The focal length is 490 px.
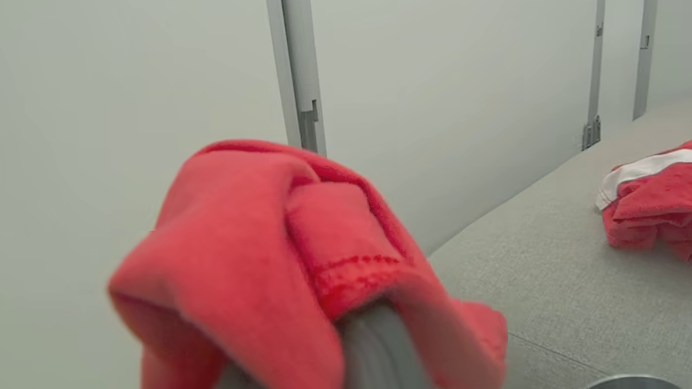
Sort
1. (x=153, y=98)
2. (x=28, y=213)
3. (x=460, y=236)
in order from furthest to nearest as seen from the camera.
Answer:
(x=460, y=236)
(x=153, y=98)
(x=28, y=213)

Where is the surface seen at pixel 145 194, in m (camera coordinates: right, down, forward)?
(-0.247, -0.001, 0.596)

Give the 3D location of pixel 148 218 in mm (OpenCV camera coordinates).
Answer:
(-246, 29, 603)

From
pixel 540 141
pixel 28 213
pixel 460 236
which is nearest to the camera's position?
pixel 28 213

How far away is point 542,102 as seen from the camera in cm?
128.5

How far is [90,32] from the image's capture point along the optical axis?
0.515 meters

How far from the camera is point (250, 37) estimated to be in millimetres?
656

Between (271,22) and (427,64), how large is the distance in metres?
0.358

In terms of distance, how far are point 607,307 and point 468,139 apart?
67.5cm

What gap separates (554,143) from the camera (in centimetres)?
139.4

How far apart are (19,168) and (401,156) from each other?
2.060ft

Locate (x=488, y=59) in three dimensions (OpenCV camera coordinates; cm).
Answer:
(31.3, -29.6, 106.5)

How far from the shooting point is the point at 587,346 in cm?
42.1

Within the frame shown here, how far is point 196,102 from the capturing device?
62.0 cm

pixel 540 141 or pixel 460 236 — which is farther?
pixel 540 141

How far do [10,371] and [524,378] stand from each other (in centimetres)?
54.2

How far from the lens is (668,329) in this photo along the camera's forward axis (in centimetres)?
40.7

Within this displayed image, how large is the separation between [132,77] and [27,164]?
0.149 m

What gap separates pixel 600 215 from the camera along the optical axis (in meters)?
0.585

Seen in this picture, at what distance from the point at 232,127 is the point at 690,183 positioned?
0.522 m

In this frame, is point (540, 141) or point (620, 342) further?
point (540, 141)

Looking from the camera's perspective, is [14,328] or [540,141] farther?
[540,141]

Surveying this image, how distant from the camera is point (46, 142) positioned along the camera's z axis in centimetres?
50.6
